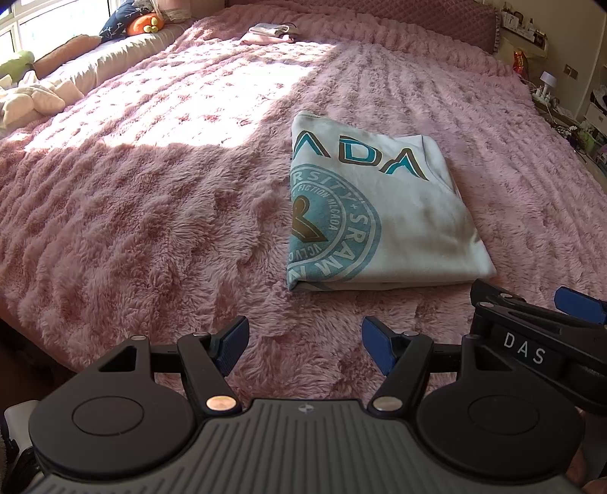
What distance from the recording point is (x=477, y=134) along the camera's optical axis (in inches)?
21.53

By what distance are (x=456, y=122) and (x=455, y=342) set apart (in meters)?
0.567

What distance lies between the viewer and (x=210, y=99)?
0.570 m

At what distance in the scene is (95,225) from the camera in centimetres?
32.3

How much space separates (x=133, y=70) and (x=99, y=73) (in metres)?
0.159

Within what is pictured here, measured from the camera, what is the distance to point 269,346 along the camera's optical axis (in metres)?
0.254

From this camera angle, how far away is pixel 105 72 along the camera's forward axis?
31.00 inches

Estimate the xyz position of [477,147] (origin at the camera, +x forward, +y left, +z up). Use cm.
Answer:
(51.7, -38.7, 23.6)

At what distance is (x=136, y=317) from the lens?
25.3 centimetres

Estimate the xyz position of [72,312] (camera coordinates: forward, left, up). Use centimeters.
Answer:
(25.1, 27.9, -7.0)

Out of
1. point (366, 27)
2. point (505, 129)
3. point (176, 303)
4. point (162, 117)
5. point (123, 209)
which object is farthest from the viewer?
point (366, 27)

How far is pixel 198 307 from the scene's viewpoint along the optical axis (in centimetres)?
27.5

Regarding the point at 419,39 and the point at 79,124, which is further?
the point at 419,39

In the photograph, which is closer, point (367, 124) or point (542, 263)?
point (542, 263)

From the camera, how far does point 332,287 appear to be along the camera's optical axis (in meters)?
0.287

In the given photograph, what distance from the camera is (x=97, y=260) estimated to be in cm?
29.2

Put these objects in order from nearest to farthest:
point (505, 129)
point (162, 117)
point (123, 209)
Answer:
point (123, 209)
point (162, 117)
point (505, 129)

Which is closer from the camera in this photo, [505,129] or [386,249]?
[386,249]

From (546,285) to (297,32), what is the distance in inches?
60.39

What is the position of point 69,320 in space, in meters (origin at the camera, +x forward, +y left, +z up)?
(0.245, 0.281, -0.080)

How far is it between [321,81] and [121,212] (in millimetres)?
612

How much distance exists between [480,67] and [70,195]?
1.871m

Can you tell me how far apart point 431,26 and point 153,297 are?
216.4 cm
